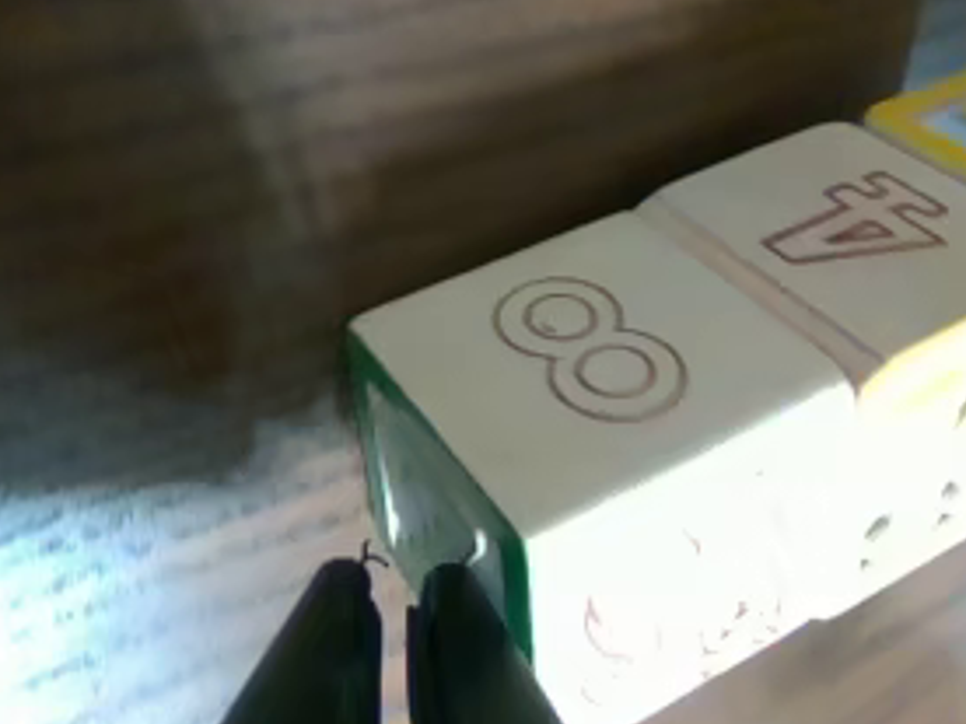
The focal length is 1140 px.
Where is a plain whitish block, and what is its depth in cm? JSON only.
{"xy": [603, 410], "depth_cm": 8.6}
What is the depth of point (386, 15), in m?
0.085
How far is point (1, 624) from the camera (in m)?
0.092
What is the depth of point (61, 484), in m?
0.088
